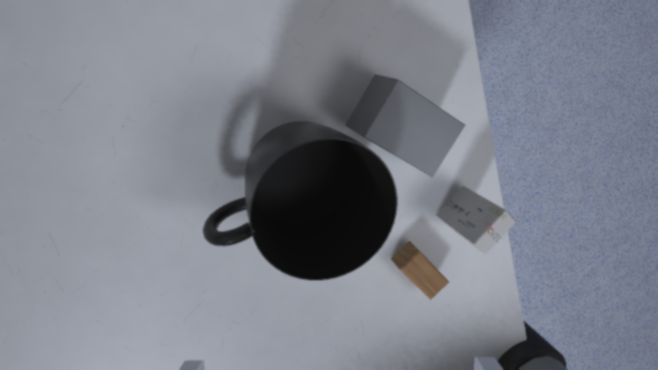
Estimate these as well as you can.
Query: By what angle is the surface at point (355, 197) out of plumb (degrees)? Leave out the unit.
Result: 5
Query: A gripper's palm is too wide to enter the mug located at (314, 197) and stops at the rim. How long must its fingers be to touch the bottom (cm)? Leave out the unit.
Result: 8.2
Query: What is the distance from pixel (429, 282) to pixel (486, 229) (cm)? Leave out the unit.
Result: 8.1
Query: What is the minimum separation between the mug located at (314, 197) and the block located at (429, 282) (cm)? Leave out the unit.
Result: 7.6
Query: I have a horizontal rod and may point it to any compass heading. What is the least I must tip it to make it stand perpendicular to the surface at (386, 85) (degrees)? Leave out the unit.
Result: 0
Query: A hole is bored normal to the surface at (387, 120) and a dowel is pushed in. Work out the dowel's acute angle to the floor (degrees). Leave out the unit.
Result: 90
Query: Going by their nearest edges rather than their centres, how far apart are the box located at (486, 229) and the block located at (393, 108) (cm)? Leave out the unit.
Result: 6.0
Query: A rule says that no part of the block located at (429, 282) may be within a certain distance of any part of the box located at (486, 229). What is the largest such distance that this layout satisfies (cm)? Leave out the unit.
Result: 3.4
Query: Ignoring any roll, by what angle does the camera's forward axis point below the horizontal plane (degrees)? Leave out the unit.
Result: 66
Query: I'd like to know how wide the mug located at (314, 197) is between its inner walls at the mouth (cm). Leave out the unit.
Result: 9.6
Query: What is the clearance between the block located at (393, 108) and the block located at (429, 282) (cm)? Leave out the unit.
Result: 7.6
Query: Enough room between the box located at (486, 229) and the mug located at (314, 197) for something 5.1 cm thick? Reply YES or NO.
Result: YES
